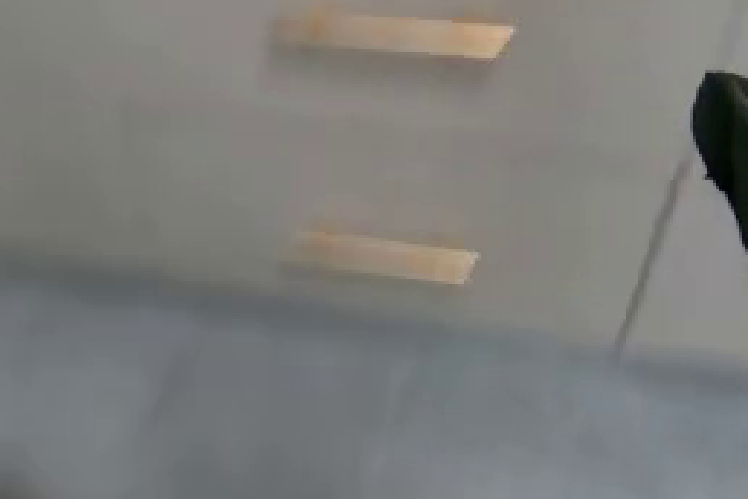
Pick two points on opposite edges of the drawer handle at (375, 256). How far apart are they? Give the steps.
True size ≈ 15.1 cm
Edge pixels: (292, 245), (470, 270)
Size in pixels = √((470 − 292)² + (270 − 245)²) = 180 px
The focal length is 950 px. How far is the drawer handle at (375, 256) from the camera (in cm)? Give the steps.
Depth = focal length × true size / size in pixels = 950 × 15.1 / 180 = 79.7 cm
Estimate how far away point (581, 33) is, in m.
0.598
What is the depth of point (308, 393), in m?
0.817
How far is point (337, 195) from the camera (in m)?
0.756
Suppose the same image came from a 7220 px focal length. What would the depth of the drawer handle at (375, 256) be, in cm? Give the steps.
Depth = focal length × true size / size in pixels = 7220 × 15.1 / 180 = 605.7 cm
